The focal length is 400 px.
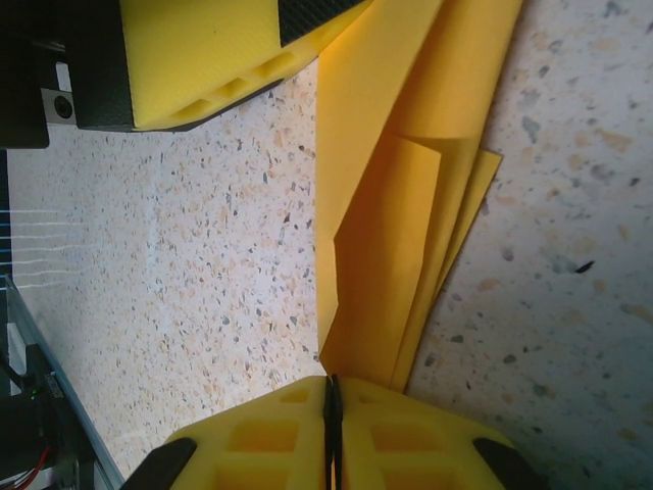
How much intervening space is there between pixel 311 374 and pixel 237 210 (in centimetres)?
5.6

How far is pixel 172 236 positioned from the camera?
0.538ft

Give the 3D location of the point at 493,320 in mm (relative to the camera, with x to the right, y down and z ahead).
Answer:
(30, 13, 71)

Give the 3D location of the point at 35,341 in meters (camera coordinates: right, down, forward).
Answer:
(-0.314, 0.099, 0.423)

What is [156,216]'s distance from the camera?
17.4cm

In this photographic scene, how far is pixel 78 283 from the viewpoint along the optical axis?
28.1 centimetres

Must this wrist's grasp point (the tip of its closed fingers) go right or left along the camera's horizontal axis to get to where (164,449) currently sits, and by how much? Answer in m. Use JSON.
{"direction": "left", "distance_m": 0.026}

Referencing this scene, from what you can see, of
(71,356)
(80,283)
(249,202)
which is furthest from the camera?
(71,356)

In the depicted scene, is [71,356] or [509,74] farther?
[71,356]

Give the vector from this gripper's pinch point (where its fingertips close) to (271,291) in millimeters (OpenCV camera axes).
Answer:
(-18, -22, 25)

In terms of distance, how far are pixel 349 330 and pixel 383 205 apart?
0.029 metres

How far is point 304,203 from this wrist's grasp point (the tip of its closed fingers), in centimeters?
4.9

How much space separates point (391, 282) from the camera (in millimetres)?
83

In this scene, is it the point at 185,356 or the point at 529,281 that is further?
the point at 185,356

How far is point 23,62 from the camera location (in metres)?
0.087

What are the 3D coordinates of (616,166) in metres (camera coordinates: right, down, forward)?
(0.042, -0.012, 0.057)

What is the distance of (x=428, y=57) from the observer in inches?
2.84

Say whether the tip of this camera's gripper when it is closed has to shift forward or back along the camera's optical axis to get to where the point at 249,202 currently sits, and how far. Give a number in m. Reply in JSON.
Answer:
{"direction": "forward", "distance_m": 0.030}

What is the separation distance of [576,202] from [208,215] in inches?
4.49

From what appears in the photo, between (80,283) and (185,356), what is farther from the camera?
(80,283)

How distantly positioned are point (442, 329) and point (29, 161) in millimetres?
452

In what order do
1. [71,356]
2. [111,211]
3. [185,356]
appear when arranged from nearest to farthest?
1. [185,356]
2. [111,211]
3. [71,356]

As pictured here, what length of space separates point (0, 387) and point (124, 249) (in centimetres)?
33.0

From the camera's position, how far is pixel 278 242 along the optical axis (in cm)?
11.5

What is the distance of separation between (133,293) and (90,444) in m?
0.163

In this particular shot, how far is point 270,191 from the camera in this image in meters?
0.115

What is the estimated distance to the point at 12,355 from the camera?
0.533 metres
